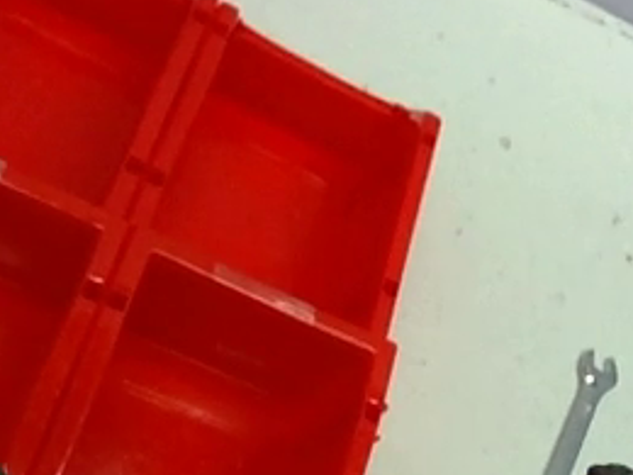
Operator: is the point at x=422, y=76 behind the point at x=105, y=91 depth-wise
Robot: Yes
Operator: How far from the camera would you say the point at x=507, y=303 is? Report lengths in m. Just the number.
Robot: 0.544
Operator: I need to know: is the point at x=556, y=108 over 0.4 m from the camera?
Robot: Yes
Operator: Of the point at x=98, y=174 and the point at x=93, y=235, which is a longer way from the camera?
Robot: point at x=98, y=174
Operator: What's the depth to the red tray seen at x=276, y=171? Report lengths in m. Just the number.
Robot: 0.518
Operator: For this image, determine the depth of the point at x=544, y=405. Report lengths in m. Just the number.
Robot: 0.521
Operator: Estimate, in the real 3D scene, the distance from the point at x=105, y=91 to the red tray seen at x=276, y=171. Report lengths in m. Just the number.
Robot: 0.096
